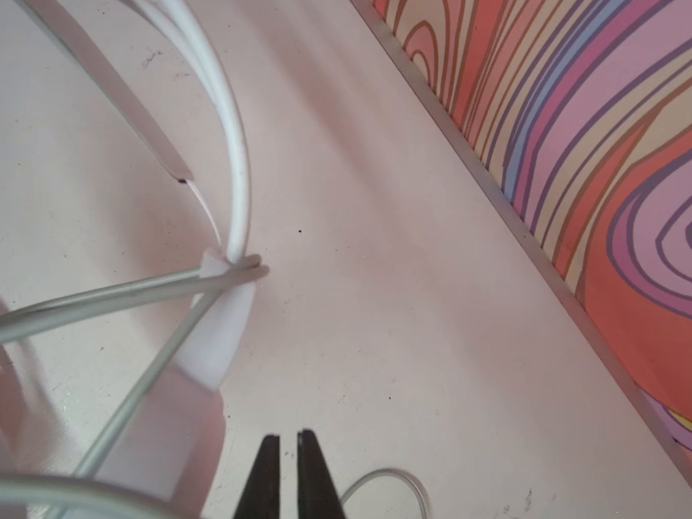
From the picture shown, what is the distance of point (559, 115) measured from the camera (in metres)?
0.341

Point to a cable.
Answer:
[387, 472]

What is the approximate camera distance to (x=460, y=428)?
33.4 cm

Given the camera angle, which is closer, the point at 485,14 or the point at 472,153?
the point at 485,14

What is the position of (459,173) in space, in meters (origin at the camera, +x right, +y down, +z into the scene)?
(0.112, -0.083, 0.379)

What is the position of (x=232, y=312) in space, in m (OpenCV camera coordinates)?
(-0.036, 0.016, 0.103)

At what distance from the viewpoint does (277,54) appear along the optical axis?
321mm

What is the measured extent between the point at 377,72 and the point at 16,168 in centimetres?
33.2

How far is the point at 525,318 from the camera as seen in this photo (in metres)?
0.380

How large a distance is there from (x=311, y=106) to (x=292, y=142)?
0.136 ft

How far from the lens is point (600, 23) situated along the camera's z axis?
0.288m

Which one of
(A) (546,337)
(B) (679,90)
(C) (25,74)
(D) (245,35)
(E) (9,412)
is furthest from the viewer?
(A) (546,337)

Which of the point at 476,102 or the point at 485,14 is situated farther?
the point at 476,102

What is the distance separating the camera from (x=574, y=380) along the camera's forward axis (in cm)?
39.1

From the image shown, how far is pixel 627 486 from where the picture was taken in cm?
39.4

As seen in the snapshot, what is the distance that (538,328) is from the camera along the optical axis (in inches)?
15.14

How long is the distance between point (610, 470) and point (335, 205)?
0.364 metres

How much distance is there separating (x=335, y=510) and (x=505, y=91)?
1.253 ft
